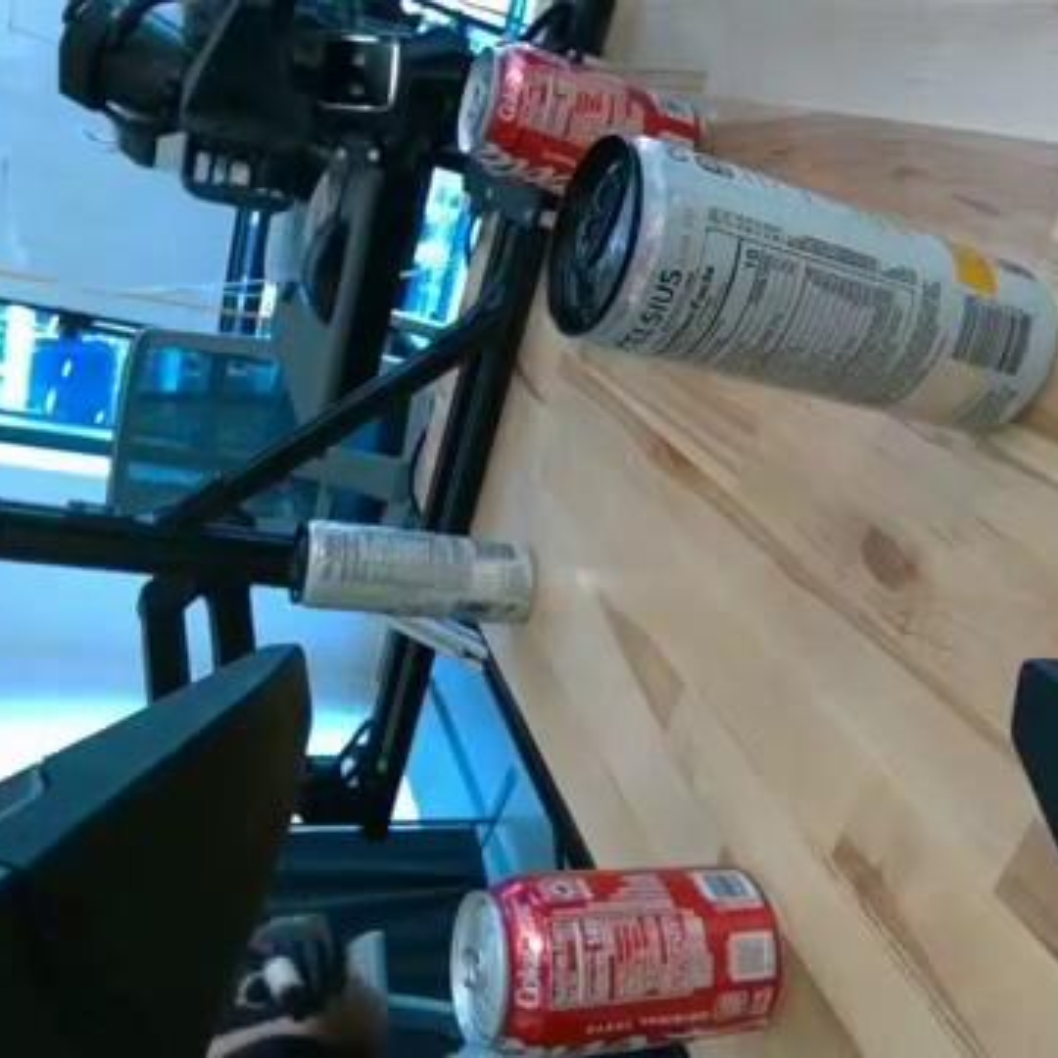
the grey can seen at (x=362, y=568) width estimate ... 6 cm
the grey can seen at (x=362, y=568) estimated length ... 16 cm
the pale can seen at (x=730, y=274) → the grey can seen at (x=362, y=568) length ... 43 cm
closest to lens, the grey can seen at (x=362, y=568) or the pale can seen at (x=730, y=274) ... the pale can
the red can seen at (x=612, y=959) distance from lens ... 35 cm
